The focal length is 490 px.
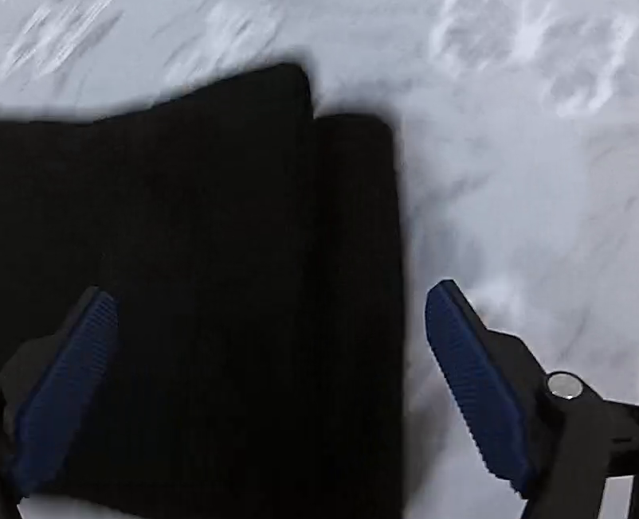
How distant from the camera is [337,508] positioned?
0.146 metres

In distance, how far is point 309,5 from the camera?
268 mm

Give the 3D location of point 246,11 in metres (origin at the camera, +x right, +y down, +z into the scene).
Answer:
(-0.045, -0.157, 0.281)

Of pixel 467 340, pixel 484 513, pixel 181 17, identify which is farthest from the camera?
pixel 181 17

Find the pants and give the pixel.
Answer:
(144, 276)

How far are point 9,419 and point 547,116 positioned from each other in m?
0.227

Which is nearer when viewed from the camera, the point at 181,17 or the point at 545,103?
the point at 545,103

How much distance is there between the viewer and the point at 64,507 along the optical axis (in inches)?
7.38

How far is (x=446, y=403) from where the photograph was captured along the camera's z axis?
17.2cm

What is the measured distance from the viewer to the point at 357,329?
16.4 centimetres

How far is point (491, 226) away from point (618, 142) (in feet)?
0.248

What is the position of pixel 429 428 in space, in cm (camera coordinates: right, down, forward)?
(4.1, 6.3, 17.0)

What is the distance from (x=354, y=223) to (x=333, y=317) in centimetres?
3.6

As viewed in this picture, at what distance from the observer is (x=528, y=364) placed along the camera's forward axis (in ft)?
0.283

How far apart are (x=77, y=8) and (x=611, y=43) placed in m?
0.409

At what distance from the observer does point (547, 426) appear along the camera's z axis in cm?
7.4

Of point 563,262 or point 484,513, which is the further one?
point 563,262

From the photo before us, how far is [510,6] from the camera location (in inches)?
9.13
